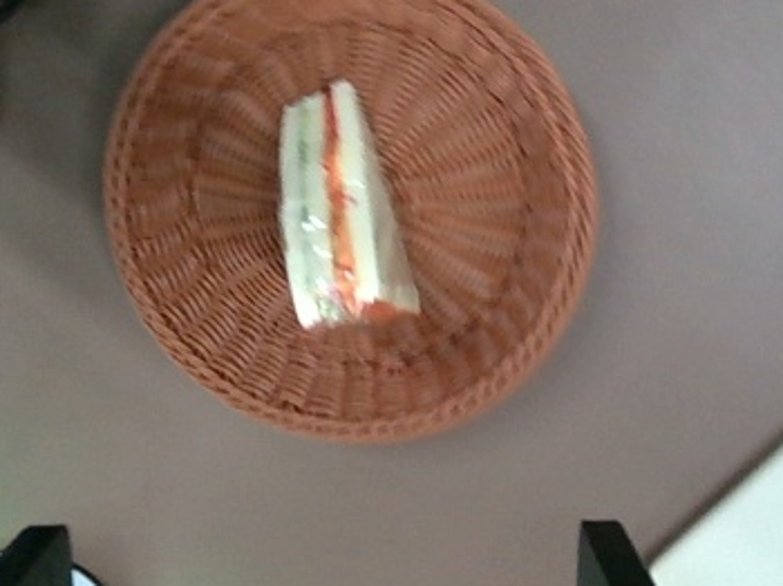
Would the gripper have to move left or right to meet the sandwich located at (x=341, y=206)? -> My answer: left.
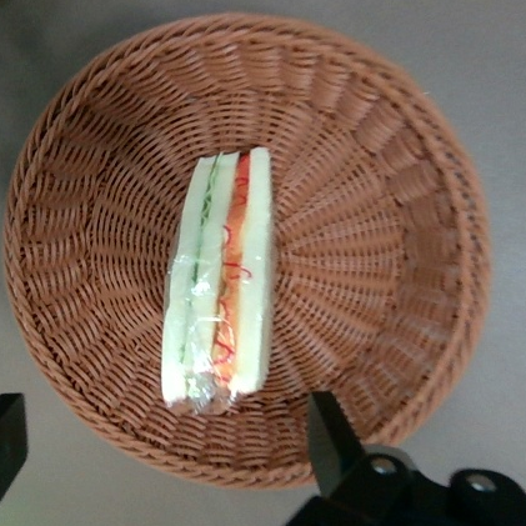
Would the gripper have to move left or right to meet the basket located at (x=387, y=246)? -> My answer: right.
